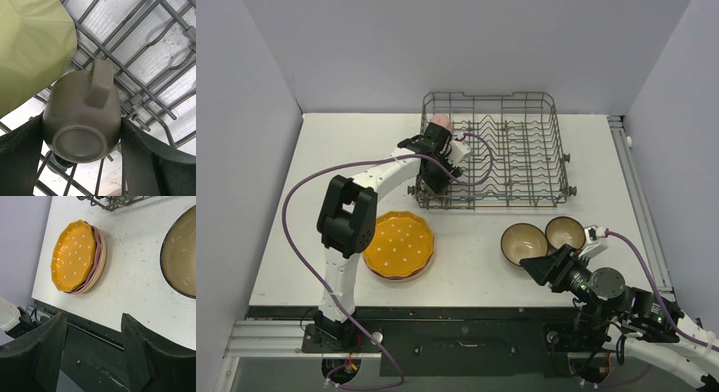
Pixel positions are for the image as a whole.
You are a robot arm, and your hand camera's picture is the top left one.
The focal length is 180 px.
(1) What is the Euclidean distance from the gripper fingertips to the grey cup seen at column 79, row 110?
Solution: 3.8 centimetres
